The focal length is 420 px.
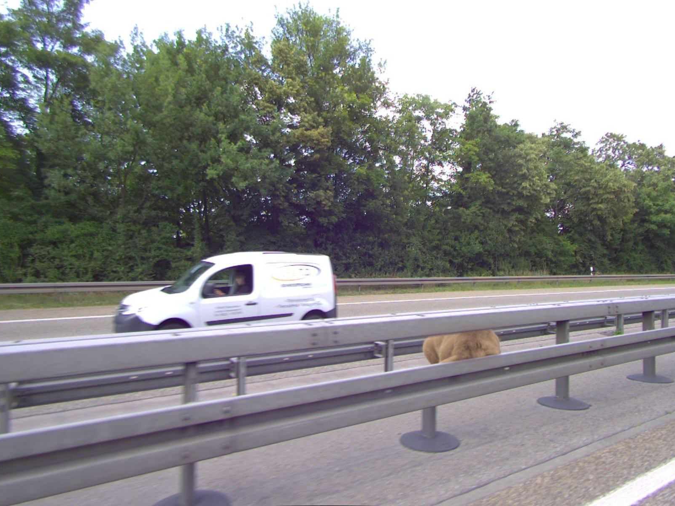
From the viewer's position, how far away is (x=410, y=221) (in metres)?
32.4

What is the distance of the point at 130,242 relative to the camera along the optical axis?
16.7 meters

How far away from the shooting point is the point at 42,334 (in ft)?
29.1

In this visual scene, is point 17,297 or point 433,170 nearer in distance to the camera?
point 17,297

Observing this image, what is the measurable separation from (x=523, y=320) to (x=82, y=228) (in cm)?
1654

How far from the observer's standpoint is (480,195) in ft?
91.7

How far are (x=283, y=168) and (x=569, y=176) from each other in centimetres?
2987

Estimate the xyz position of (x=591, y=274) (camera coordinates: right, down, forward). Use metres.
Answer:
(18.36, 1.49, 30.34)

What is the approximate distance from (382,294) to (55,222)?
14.1m

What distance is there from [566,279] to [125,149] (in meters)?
28.8

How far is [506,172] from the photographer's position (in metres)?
29.0

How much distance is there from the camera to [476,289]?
2171 cm

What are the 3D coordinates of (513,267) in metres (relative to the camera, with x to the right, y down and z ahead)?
(12.45, 1.01, 29.67)

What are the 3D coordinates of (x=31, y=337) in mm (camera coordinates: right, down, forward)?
(-6379, 1696, 8547)

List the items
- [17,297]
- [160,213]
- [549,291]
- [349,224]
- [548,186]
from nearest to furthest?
[17,297] < [160,213] < [549,291] < [349,224] < [548,186]

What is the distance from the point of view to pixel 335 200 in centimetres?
2046

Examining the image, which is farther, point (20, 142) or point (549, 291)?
point (549, 291)

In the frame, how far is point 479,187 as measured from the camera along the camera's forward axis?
30.7 metres

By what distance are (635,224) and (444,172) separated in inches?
882

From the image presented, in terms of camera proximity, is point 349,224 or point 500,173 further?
point 500,173

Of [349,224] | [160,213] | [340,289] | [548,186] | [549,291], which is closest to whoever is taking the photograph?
[340,289]

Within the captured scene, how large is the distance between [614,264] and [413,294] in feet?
93.1

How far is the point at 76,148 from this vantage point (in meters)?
15.0
